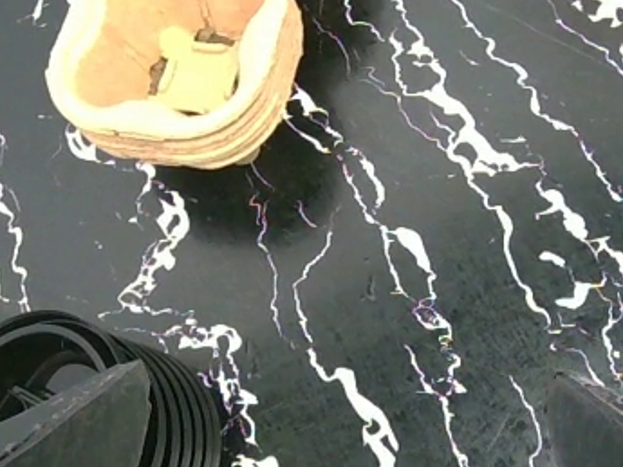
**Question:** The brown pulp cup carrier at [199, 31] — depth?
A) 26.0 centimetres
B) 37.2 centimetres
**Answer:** B

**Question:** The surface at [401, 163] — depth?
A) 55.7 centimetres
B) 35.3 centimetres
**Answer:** B

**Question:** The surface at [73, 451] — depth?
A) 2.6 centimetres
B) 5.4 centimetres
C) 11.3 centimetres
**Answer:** C

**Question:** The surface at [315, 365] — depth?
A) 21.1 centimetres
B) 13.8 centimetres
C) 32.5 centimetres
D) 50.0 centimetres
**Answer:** C

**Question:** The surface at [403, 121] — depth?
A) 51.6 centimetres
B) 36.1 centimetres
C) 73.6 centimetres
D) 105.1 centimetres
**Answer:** B

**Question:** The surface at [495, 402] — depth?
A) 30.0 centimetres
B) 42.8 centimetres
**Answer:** A

